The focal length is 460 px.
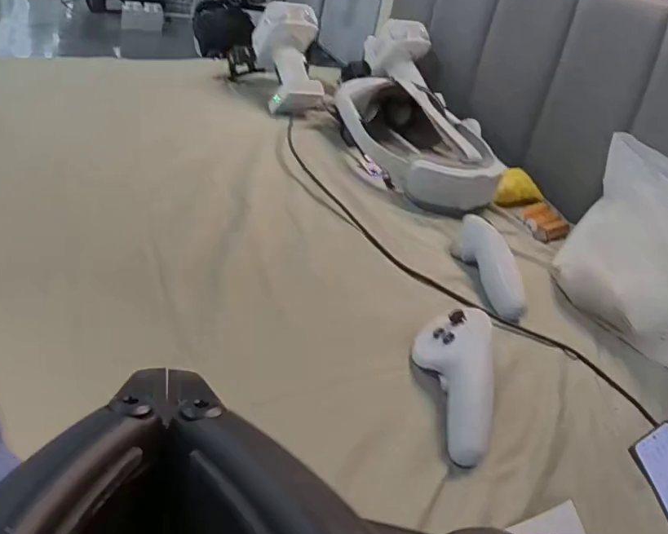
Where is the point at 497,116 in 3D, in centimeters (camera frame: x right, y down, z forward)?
(29.5, -23.8, 76.4)

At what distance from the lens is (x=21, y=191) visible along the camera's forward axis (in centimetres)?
37.7

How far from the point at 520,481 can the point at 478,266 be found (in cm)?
23.8

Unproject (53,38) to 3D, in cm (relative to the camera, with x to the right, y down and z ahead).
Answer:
(-175.9, -147.0, 233.3)

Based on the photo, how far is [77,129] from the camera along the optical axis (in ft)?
1.66

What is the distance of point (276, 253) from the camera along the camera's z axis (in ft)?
1.42

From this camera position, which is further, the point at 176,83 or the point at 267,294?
the point at 176,83

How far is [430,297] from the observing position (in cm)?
45.0

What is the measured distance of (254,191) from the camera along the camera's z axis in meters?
0.51

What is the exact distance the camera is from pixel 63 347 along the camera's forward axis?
0.27 meters

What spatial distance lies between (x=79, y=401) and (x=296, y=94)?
0.59m

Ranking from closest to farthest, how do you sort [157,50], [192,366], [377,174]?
[192,366], [377,174], [157,50]

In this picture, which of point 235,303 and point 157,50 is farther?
point 157,50

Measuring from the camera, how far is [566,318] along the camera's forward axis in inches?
19.27

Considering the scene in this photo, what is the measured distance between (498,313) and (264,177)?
0.993 ft

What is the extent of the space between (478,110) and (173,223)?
1.996ft

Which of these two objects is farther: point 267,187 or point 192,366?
point 267,187

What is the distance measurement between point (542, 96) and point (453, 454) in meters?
0.58

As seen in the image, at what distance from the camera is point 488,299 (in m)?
0.47

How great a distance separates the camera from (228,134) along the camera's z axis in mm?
610

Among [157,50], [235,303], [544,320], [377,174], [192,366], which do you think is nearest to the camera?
[192,366]

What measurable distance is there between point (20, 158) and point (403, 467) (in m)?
0.48

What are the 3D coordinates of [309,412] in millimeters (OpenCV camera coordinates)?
(-12, 98, 310)
